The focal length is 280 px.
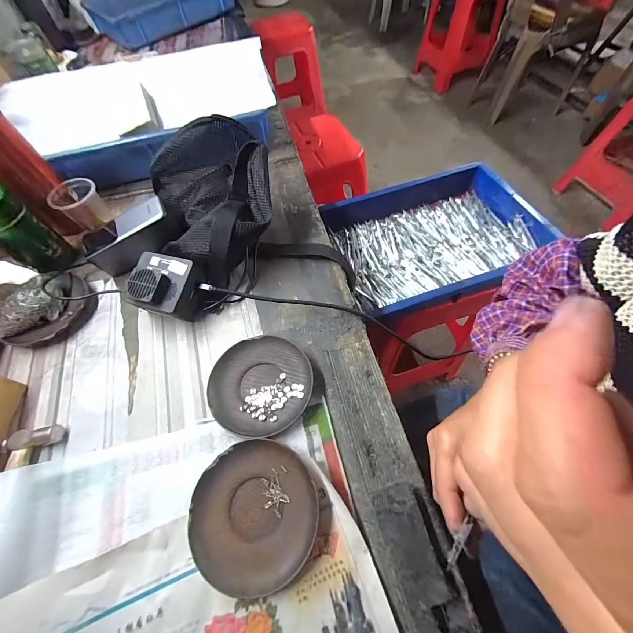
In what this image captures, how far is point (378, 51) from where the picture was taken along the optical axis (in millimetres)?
2093

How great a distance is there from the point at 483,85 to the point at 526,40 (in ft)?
1.187

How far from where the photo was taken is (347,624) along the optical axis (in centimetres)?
23.1

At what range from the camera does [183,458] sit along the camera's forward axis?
30.0cm

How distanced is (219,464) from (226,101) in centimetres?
67.8

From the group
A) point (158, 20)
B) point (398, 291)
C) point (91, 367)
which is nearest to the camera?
point (91, 367)

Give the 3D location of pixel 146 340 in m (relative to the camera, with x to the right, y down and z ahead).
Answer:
(-0.226, 0.032, 0.377)

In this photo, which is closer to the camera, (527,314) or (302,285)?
(527,314)

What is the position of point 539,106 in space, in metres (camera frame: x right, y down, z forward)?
(1.284, -1.210, 1.633)

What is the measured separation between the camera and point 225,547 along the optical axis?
0.253m

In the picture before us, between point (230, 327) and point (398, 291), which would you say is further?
point (398, 291)

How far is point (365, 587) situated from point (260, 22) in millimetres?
1831

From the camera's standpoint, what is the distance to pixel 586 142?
1413mm

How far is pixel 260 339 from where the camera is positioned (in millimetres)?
351

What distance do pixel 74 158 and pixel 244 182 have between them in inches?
11.82

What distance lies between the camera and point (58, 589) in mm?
241

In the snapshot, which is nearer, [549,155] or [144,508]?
[144,508]

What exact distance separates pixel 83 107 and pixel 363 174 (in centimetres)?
66.3

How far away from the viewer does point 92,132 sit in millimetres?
555

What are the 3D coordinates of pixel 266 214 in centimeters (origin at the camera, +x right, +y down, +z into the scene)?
(-7.1, -14.3, 39.8)

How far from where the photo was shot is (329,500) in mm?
273

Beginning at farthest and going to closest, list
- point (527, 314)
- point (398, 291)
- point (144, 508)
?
point (398, 291), point (527, 314), point (144, 508)

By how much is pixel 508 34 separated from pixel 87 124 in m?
2.014
